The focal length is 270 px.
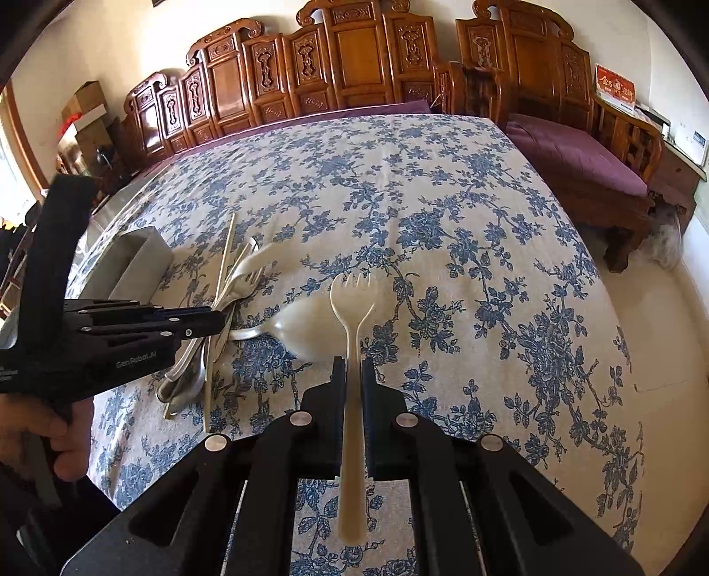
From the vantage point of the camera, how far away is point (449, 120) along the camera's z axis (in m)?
0.489

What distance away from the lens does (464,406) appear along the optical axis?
160mm

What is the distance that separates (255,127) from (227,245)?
1.264 m

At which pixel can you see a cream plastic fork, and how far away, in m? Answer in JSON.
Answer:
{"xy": [353, 310], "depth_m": 0.154}

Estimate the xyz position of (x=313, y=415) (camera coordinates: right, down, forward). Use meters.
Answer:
(-0.013, 0.038, 0.083)

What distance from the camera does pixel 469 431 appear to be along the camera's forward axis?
0.488 feet

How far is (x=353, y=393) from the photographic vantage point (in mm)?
108

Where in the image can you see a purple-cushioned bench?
(585, 160)

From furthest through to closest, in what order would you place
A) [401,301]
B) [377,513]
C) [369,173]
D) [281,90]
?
1. [281,90]
2. [369,173]
3. [401,301]
4. [377,513]

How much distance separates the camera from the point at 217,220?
0.355 metres

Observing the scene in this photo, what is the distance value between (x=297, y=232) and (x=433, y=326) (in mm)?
184

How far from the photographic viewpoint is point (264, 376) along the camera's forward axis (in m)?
0.196

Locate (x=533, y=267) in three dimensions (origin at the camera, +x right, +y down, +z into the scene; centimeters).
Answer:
(17.1, -3.0, 21.8)

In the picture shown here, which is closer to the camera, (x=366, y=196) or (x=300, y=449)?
(x=300, y=449)

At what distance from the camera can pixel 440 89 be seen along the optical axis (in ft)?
2.592

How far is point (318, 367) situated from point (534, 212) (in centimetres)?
29.7

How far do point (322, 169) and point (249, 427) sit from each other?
36.9 cm

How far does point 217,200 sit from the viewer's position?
39.0 centimetres

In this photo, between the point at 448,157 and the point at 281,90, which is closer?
the point at 448,157
